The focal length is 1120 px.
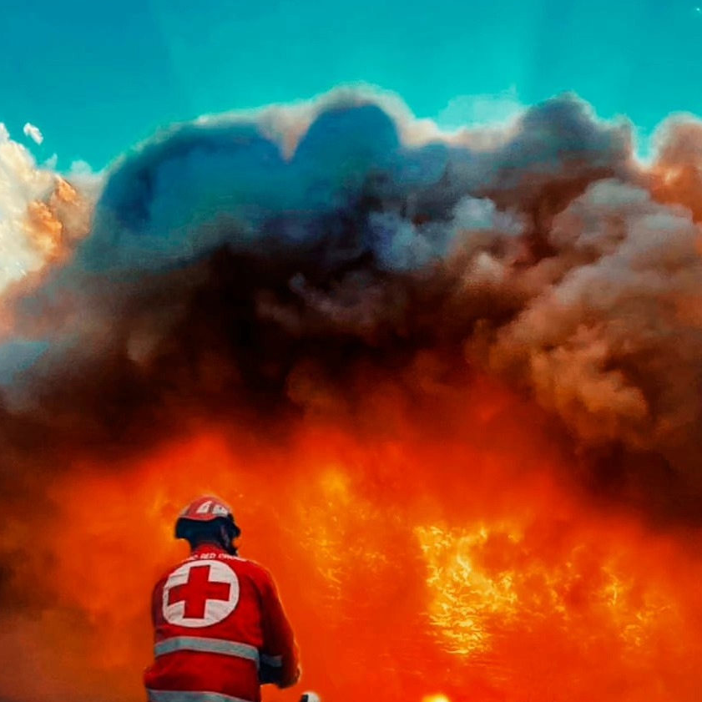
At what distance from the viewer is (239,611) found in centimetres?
735

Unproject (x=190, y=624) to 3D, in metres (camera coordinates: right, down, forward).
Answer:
(-1.05, 1.80, 7.28)

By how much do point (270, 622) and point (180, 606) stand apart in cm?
61

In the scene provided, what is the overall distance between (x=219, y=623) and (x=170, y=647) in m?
0.35

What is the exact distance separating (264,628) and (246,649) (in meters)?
0.26

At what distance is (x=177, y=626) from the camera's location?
7.32 meters

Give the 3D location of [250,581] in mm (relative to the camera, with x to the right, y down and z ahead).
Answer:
(-674, 1556, 7501)

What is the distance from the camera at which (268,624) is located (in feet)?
24.6

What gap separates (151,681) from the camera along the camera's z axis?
23.7 feet

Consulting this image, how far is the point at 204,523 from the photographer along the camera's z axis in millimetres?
8054

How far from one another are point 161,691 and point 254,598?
845 mm

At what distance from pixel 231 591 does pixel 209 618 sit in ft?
0.77

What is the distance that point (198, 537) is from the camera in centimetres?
806

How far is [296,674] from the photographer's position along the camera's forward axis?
25.0 feet

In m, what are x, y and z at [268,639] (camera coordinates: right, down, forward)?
(-0.56, 1.96, 7.52)

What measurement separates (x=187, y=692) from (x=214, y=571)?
82 centimetres

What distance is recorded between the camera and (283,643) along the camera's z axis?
7.51m

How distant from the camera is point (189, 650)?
7.21m
